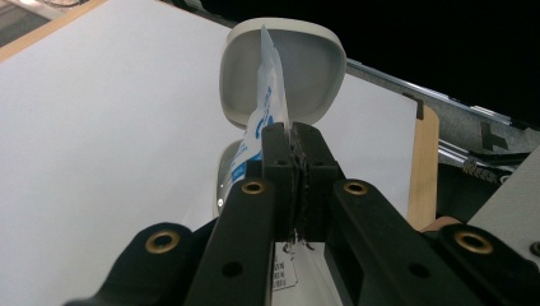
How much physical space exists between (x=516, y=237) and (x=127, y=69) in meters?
0.401

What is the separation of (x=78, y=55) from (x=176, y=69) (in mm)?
126

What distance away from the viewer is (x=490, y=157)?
1.341 meters

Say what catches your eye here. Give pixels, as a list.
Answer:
- small white bowl [284,70]

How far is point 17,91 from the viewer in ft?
1.020

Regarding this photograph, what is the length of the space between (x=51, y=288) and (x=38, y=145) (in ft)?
0.476

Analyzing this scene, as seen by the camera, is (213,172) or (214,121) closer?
(213,172)

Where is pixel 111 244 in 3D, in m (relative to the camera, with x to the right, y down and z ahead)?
(-0.137, 0.079, 0.237)

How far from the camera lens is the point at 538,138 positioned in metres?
1.564

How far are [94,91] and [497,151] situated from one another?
70.85 inches

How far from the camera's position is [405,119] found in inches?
15.60

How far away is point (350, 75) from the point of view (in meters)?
0.432

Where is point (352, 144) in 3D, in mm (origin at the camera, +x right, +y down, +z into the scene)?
(104, -11, 350)

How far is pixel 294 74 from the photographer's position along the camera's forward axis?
0.171 m

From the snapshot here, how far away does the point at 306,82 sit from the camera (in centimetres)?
17.6

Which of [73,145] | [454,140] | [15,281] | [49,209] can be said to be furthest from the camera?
[454,140]

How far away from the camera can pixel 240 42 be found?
0.481ft

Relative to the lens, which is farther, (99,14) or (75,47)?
(99,14)
